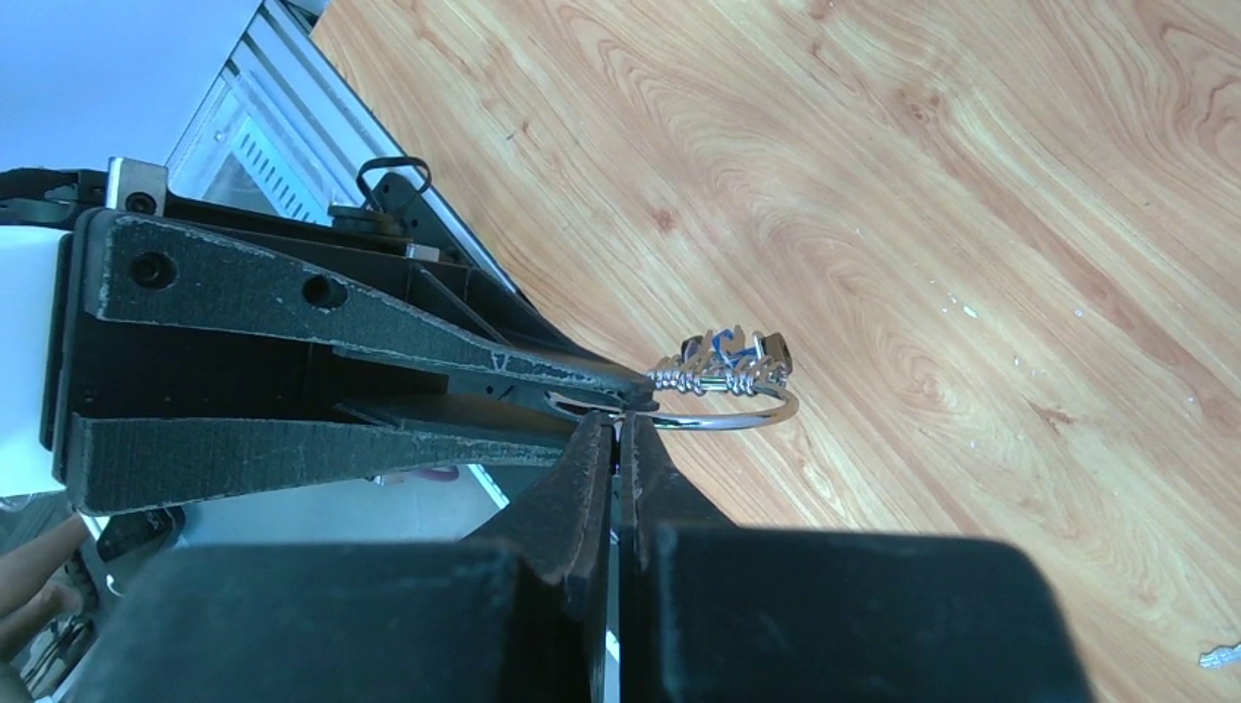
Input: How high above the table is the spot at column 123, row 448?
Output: 34.1 centimeters
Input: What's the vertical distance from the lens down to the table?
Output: 42.1 centimeters
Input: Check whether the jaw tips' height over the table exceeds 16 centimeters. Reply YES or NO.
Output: YES
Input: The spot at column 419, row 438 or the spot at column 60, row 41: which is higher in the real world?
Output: the spot at column 419, row 438
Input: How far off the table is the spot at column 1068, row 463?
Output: 0.0 centimeters
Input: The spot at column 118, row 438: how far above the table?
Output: 34.2 centimeters
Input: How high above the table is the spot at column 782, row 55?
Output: 0.0 centimeters
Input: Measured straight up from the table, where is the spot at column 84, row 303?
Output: 34.4 centimeters
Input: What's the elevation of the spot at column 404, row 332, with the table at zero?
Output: 30.4 centimeters
